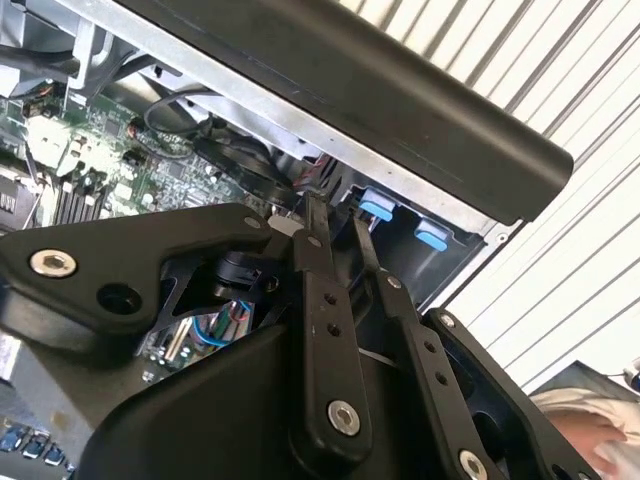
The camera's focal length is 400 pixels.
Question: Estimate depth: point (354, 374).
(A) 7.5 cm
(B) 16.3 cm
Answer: A

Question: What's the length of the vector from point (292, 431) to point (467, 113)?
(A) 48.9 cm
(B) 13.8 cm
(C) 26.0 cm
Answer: B

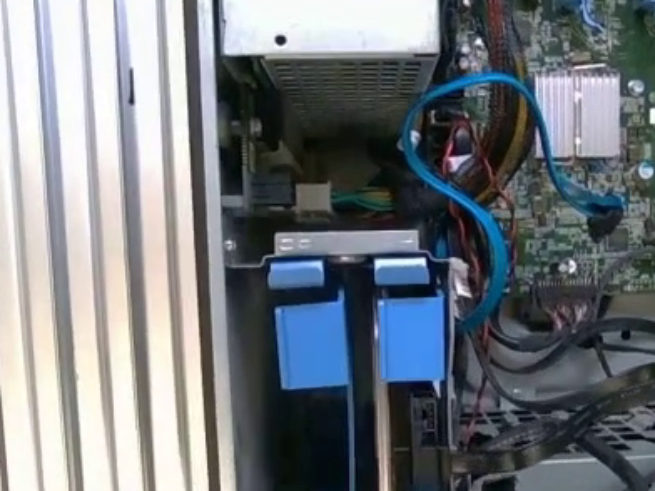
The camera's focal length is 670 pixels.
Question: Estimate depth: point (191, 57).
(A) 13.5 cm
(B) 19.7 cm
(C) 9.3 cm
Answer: B

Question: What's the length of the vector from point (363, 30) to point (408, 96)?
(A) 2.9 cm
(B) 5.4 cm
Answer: B

